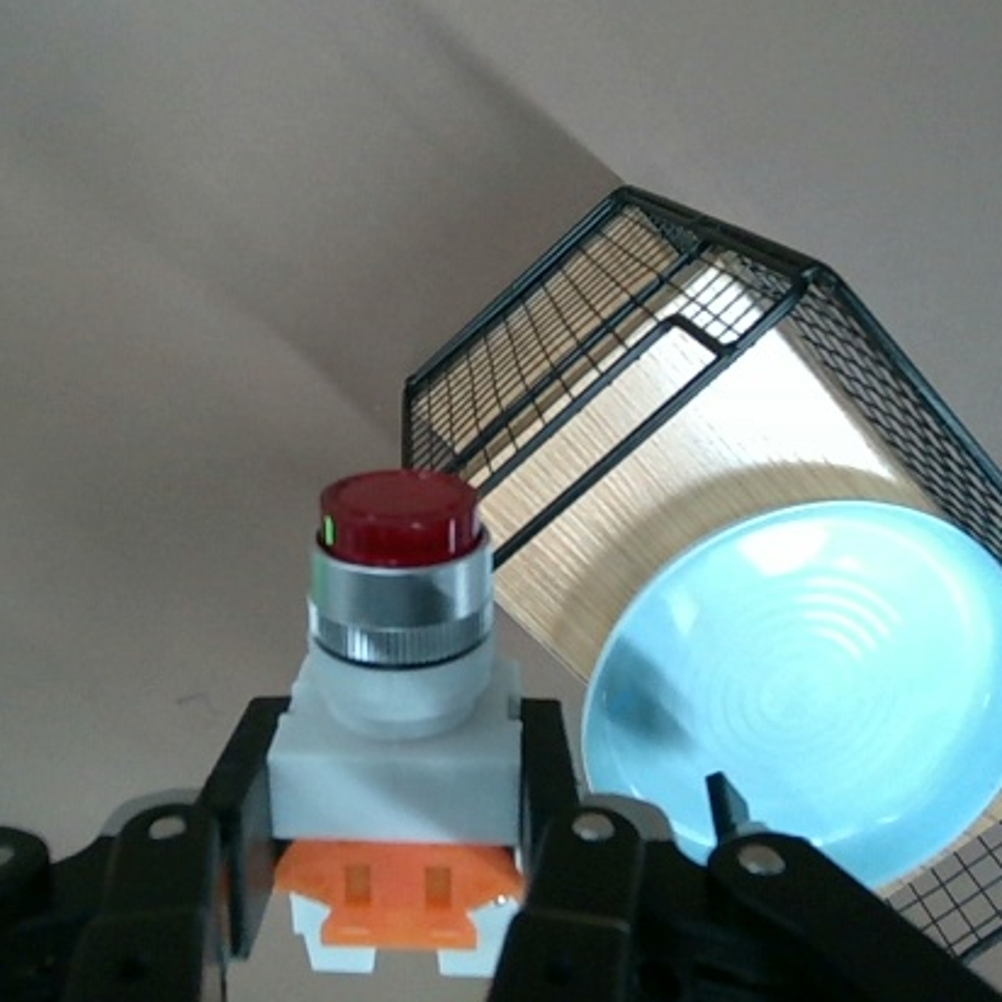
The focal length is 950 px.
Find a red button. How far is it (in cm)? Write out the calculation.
Location: (383, 516)
Endpoints: (322, 518), (477, 518)
Size in the image = 477 - 322 = 155 px
Real size ≈ 2.2 cm
Depth = focal length * real size / size in the image = 950 * 2.2 / 155 = 13.5 cm
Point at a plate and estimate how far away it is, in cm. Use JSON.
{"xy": [835, 655], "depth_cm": 38.5}
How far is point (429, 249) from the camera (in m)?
0.485
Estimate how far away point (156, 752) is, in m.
0.577
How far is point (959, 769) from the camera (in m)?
0.397
